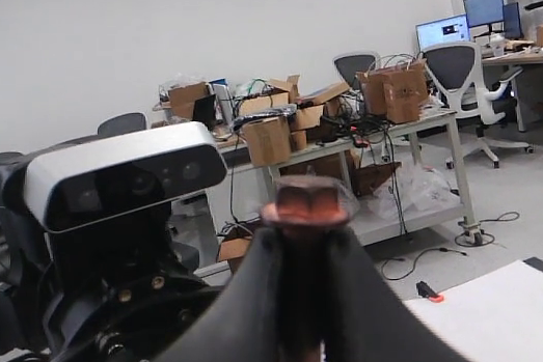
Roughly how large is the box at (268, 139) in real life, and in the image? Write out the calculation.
True size: about 20.8 cm
Edges: (263, 119), (274, 164)
Size in pixels = sqrt((274 - 263)^2 + (164 - 119)^2) = 46 px
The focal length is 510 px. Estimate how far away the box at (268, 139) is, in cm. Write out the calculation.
Distance = focal length * true size / size in pixels = 510 * 20.8 / 46 = 230.6 cm
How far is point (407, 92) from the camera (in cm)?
253.6
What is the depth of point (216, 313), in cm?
8.1
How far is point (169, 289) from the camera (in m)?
0.203
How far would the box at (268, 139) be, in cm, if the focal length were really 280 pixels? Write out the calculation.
Distance = focal length * true size / size in pixels = 280 * 20.8 / 46 = 126.6 cm
